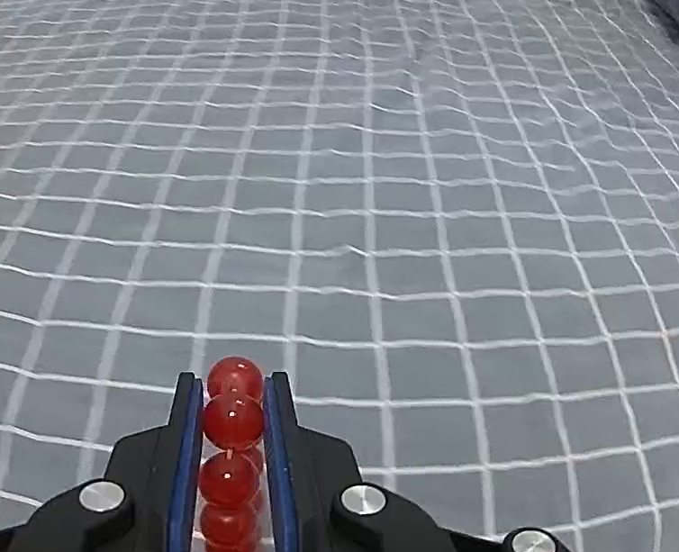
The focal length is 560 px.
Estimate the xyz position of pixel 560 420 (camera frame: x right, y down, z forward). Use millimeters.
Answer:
(124, 79, 283)

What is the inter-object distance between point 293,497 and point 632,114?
59.8 cm

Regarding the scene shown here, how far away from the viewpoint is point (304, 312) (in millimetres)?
319

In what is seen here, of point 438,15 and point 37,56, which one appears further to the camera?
point 438,15

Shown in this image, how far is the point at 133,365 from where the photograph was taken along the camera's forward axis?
28.5 cm

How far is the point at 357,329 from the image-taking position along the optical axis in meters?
0.314

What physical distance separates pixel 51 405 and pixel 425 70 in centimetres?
47.6

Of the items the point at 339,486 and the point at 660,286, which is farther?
the point at 660,286

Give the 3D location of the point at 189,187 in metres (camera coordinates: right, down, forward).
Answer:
(-0.109, -0.065, 0.392)

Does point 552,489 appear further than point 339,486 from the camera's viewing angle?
Yes

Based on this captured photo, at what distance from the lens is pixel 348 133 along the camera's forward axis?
455mm

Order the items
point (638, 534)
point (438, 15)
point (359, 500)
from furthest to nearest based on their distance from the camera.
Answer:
1. point (438, 15)
2. point (638, 534)
3. point (359, 500)

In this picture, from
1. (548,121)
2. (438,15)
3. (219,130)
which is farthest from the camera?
(438,15)

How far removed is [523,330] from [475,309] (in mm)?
33

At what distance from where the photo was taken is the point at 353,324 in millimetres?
316

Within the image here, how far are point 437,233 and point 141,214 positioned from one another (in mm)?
205

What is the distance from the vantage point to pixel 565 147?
1.550ft

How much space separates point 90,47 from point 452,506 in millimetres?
601

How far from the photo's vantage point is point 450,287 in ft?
1.121

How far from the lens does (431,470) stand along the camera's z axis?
261mm

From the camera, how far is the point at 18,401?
0.260m

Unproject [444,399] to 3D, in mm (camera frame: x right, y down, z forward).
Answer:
(57, 65, 288)

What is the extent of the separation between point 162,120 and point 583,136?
0.394 metres
